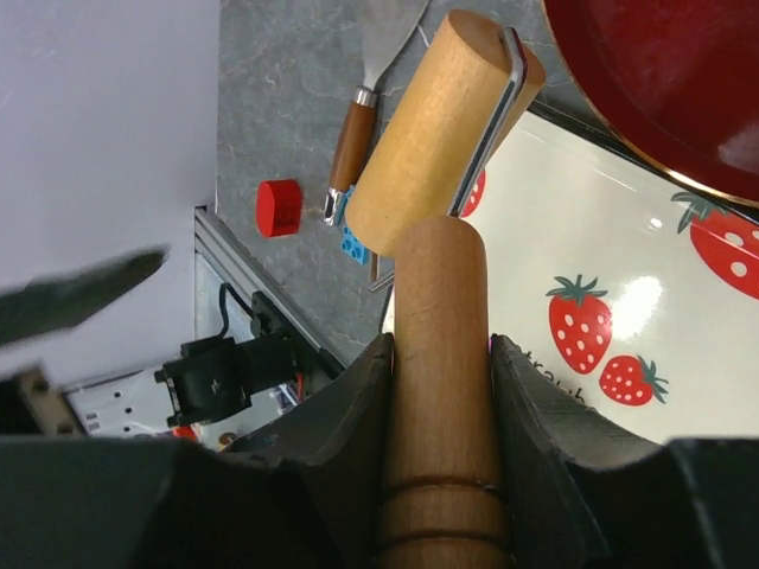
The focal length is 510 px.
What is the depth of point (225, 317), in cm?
77.3
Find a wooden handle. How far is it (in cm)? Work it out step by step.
Pixel: (358, 123)
Edge pixels: (340, 192), (364, 106)
Span in the image = sqrt((364 - 340)**2 + (192 - 106)**2) = 89 px
Physical span ~ 7.6 cm
Distance = focal length * physical span / span in the image = 510 * 7.6 / 89 = 43.6 cm
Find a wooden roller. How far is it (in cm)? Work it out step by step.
Pixel: (421, 154)
Edge pixels: (394, 116), (471, 155)
Span in the image = sqrt((471 - 394)**2 + (155 - 116)**2) = 86 px
Physical span ~ 3.2 cm
Distance = focal length * physical span / span in the image = 510 * 3.2 / 86 = 19.0 cm
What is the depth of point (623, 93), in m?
0.273
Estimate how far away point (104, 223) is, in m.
0.690
